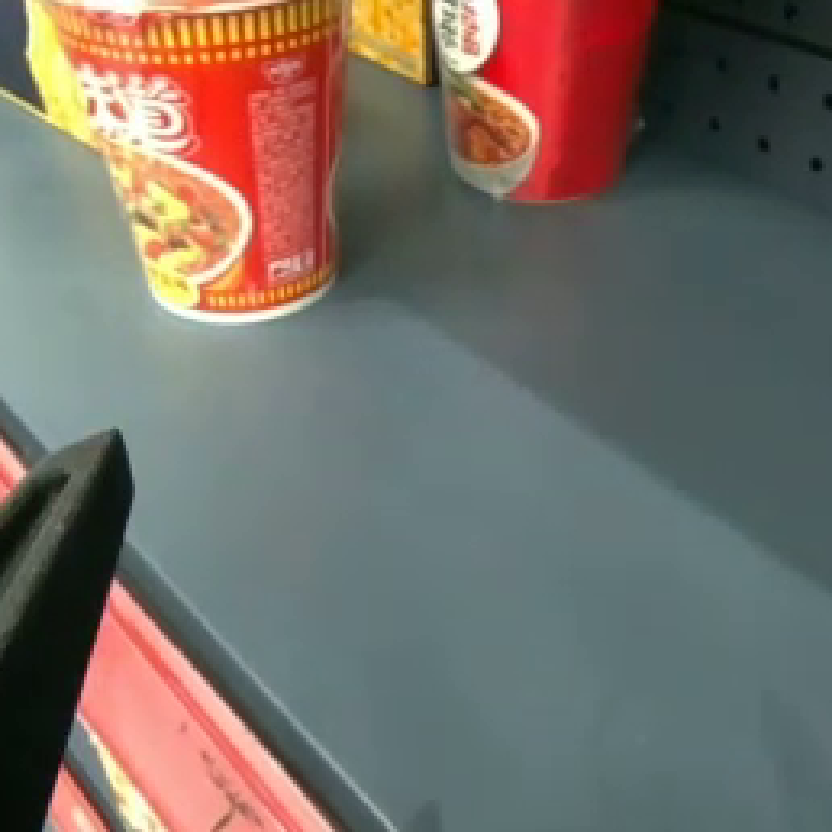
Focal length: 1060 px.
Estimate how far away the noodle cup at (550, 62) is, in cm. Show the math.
Actual span: about 7.7 cm
Endpoints: (440, 62), (643, 62)
Span in pixels = 643 - 440 = 203 px
Depth = focal length * actual span / span in pixels = 1060 * 7.7 / 203 = 40.2 cm
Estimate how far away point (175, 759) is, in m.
0.273
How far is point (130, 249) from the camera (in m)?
0.393
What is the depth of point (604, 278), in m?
0.380
